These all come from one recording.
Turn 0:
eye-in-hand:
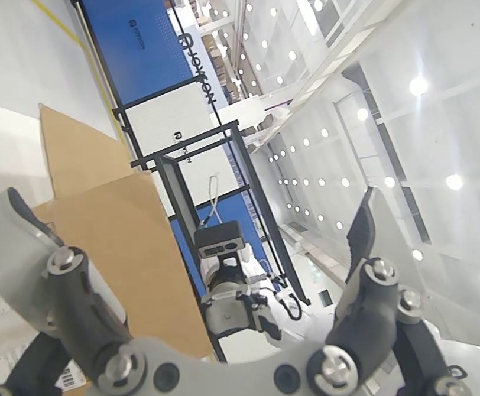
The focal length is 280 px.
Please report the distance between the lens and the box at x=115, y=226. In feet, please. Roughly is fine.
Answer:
1
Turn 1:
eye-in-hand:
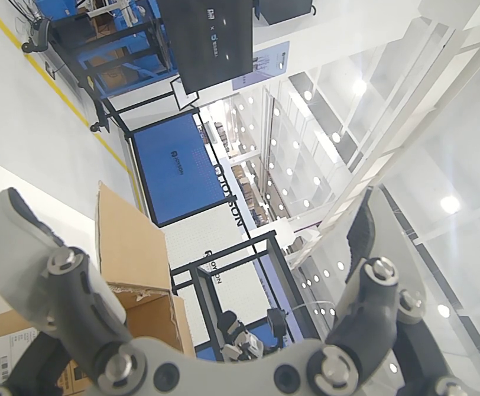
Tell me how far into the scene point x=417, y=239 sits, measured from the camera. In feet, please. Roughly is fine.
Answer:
18
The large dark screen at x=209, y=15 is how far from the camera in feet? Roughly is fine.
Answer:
8
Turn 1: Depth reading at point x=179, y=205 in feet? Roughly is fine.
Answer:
12
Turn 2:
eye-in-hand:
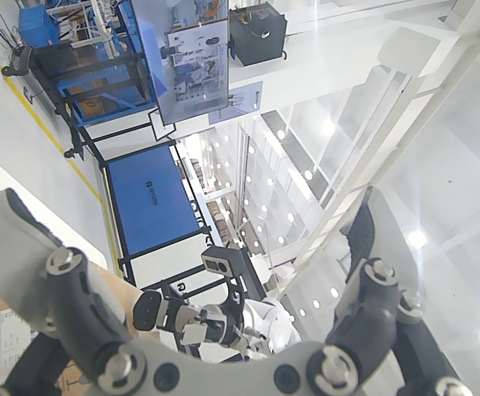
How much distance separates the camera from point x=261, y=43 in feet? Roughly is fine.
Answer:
11
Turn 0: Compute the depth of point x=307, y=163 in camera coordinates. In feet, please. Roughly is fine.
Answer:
22
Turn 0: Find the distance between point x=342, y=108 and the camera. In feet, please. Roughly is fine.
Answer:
19
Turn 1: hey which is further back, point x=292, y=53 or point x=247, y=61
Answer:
point x=292, y=53
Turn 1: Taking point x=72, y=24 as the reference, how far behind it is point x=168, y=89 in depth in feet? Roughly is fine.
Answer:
5
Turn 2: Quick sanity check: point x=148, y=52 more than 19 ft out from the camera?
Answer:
No
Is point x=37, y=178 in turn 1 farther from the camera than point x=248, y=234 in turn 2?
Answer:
No
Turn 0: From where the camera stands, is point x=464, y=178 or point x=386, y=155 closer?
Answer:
point x=464, y=178
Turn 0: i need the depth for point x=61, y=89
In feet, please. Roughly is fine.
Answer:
7
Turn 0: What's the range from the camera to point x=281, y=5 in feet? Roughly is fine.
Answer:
17
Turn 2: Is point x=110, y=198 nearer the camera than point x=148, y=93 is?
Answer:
No
